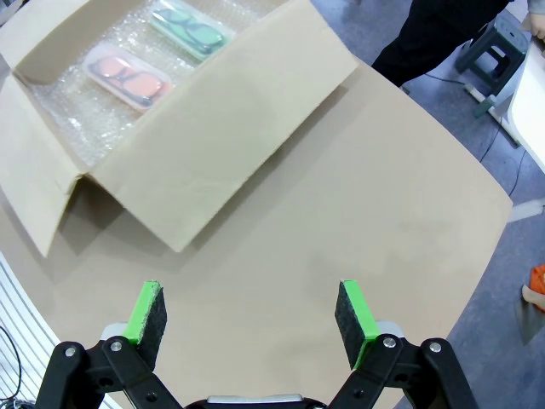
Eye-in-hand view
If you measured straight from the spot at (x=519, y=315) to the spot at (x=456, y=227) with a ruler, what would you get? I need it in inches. 56.8in
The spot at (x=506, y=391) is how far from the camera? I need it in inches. 43.4in
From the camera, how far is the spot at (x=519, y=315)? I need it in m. 1.194m
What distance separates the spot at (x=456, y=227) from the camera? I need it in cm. 37.6cm
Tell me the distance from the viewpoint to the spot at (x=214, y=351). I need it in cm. 32.9cm
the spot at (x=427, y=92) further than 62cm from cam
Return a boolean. true
